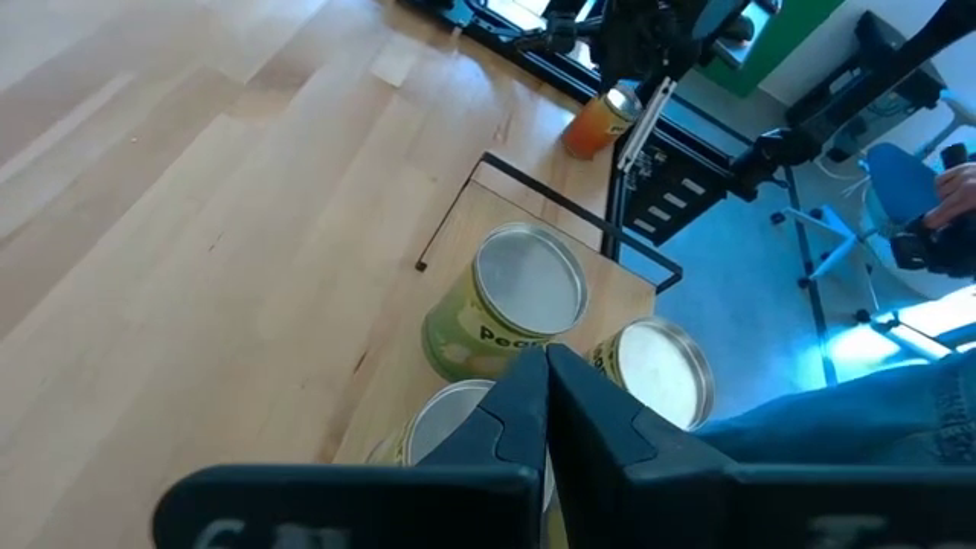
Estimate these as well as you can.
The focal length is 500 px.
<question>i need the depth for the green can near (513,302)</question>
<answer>Around 0.258 meters</answer>
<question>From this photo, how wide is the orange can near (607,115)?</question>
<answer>Around 0.066 meters</answer>
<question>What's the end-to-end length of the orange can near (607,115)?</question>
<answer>Around 0.120 meters</answer>
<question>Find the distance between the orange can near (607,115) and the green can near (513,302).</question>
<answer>Around 0.525 meters</answer>
